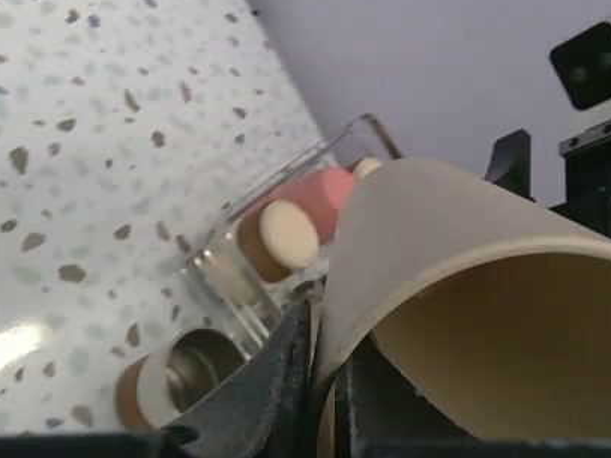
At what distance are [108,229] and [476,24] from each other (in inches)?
19.10

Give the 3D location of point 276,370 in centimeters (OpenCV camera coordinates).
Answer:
(-0.5, 2.3, 9.9)

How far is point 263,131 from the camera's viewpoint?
0.718 meters

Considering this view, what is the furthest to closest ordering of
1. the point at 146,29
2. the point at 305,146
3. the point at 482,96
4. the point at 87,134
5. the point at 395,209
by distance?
1. the point at 305,146
2. the point at 482,96
3. the point at 146,29
4. the point at 87,134
5. the point at 395,209

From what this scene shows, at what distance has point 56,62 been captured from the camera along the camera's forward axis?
1.814 feet

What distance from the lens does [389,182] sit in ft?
0.618

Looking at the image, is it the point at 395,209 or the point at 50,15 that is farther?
the point at 50,15

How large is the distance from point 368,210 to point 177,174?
45.8 centimetres

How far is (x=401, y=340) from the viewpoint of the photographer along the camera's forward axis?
0.611 feet

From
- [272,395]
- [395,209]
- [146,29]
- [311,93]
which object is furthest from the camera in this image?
[311,93]

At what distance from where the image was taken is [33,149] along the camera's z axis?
50.5cm

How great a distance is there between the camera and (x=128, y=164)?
0.564m

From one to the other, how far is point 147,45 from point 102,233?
23.5cm

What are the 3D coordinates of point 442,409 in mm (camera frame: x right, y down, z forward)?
(38, 51, 162)

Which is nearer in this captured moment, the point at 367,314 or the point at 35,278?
the point at 367,314

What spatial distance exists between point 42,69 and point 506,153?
42.5 cm

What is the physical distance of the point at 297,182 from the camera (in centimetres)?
56.8

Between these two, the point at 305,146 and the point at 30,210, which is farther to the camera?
the point at 305,146

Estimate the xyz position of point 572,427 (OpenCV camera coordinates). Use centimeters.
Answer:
(6.6, 4.9, 13.9)

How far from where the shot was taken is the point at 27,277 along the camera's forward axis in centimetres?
46.2

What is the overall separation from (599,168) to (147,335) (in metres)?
0.379

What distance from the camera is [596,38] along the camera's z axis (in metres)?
0.298

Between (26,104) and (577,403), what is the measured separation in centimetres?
50.6
